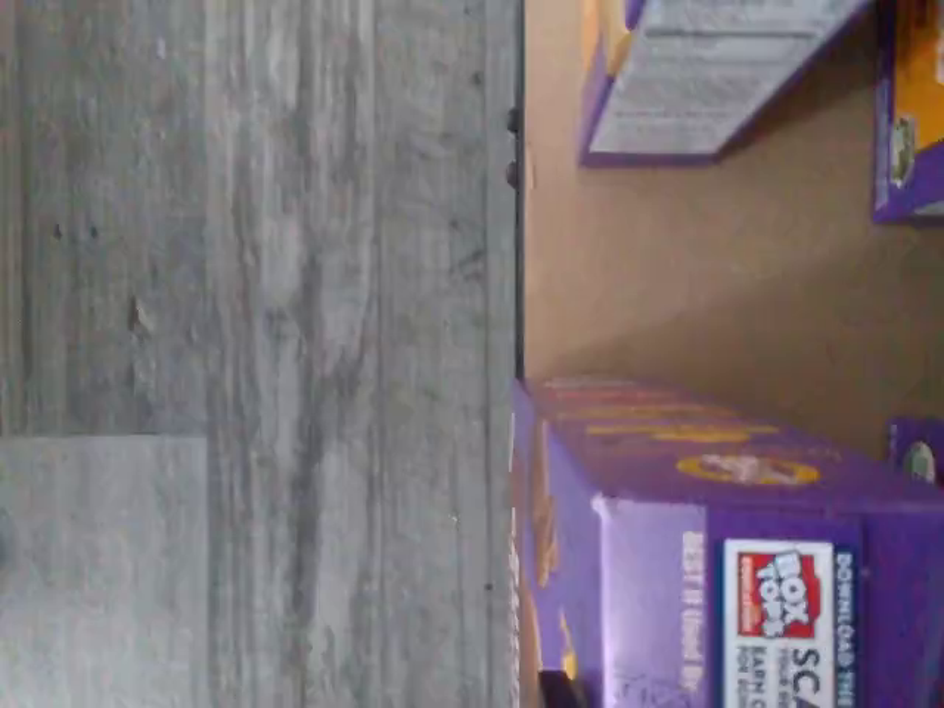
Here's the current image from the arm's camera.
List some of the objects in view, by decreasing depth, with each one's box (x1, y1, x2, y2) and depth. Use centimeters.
purple cardboard box: [873, 0, 944, 223]; 28.8 cm
purple cardboard box: [580, 0, 870, 167]; 22.1 cm

